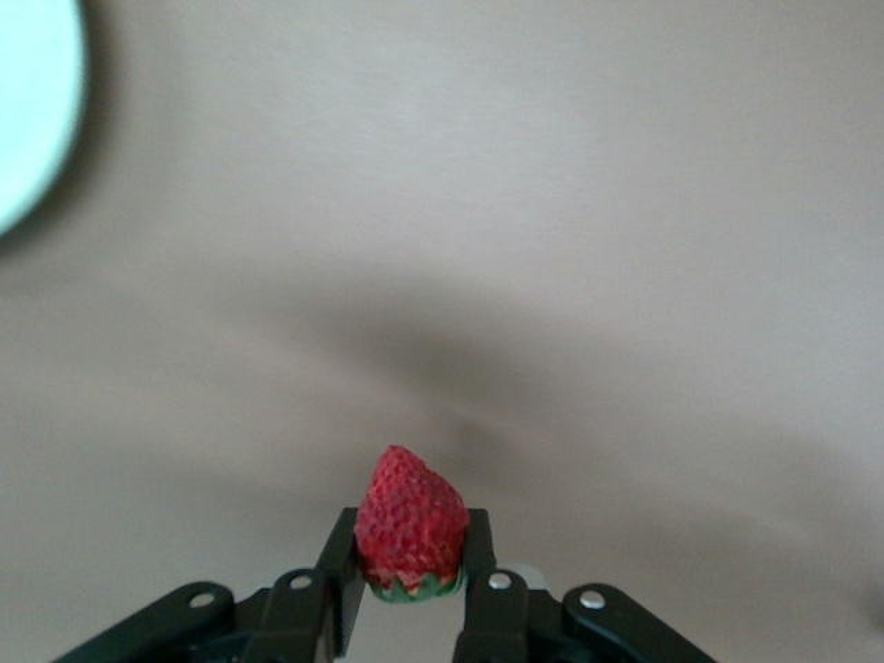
I'm wondering whether the strawberry is less wide than 0.6 inches.
Answer:
No
